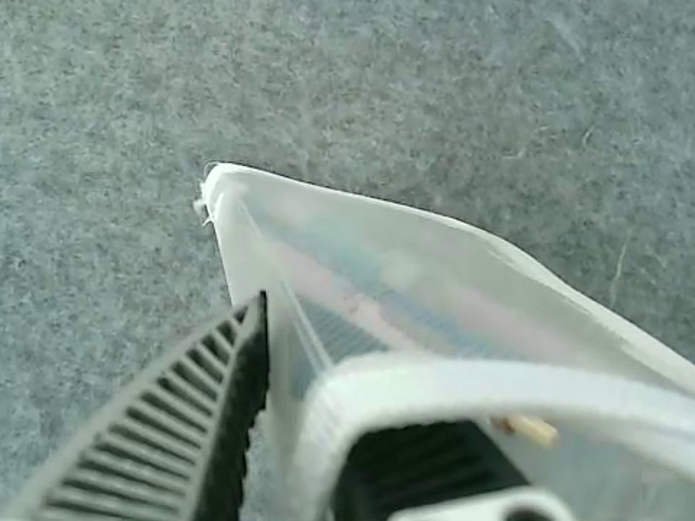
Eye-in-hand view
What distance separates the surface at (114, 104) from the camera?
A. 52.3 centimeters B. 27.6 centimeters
B
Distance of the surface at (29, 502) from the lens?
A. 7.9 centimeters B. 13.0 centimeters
A
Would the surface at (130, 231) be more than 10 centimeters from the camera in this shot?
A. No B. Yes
B
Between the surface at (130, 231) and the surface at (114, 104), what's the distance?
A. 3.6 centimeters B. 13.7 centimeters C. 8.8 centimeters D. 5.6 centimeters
D
